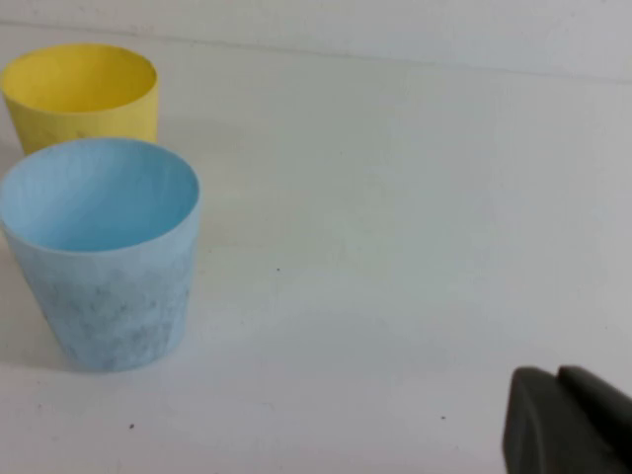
what is distance of pixel <495, 186> to the camera
Use centimetres. Answer in JSON.
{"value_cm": 41.5}

What distance separates pixel <244, 268> from the camera, in centimetres? Answer in JSON.
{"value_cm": 33.3}

Find the distance between pixel <144, 402> and the camera. Use centimetres. Answer in JSON.
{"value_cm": 26.6}

What's the 3D distance pixel <132, 68> to pixel <495, 186>, in centimetres? Answer in JSON.
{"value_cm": 24.6}

What's the 3D distance pixel <342, 405> to pixel <91, 174>, in centimetres? Answer in JSON.
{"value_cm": 15.3}

Can you estimate how far pixel <401, 281> is from pixel <144, 402>, in centimetres? Answer in JSON.
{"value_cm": 15.1}

